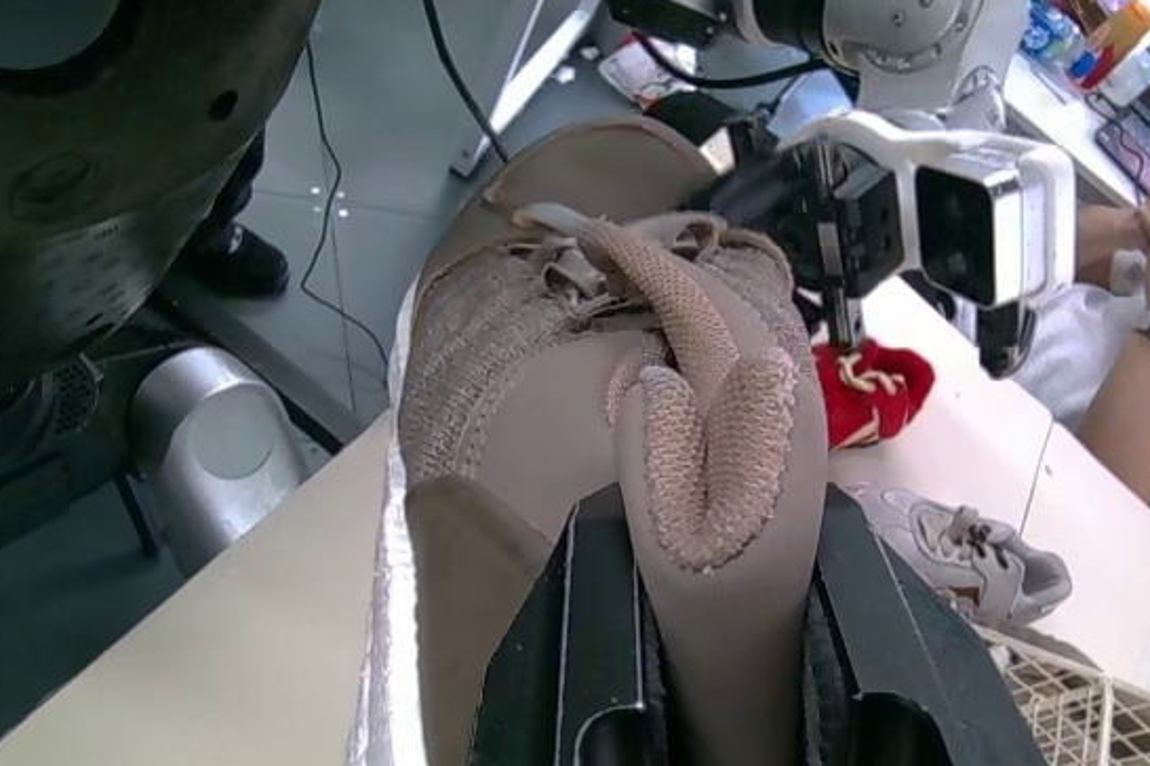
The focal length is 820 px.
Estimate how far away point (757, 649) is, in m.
0.068
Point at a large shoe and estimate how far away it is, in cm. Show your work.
Location: (972, 556)
Endpoints: (858, 488), (1053, 610)
Apparent size = sqrt((1053 - 858)^2 + (610 - 488)^2) = 230 px
True size: about 14.3 cm
Depth = focal length * true size / apparent size = 820 * 14.3 / 230 = 51.0 cm
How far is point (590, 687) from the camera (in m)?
0.060
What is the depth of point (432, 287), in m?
0.173
